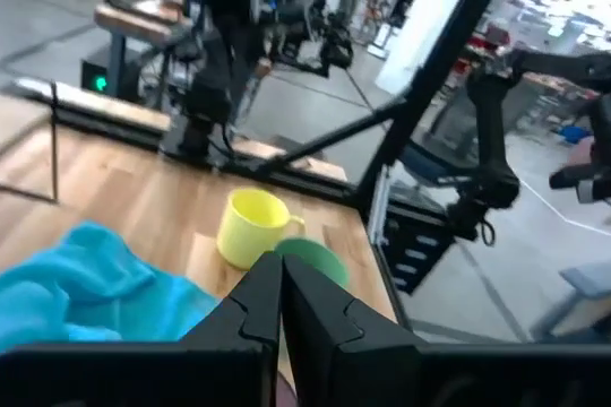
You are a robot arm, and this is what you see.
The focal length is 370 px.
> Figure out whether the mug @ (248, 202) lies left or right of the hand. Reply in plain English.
left
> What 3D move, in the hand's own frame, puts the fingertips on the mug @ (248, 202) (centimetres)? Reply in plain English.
The gripper should go 1.8 centimetres left, 12.6 centimetres down and 41.8 centimetres forward.
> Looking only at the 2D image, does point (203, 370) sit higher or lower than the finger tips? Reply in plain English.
In the 2D image, point (203, 370) appears lower than the finger tips.
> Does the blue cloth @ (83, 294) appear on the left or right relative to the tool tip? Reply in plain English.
Hmm, left.
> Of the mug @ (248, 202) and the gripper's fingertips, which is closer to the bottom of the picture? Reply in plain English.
The gripper's fingertips are nearer the bottom of the picture than the mug @ (248, 202).
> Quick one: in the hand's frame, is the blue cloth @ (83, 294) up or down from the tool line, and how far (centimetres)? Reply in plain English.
Shift 16.3 centimetres down to line up.
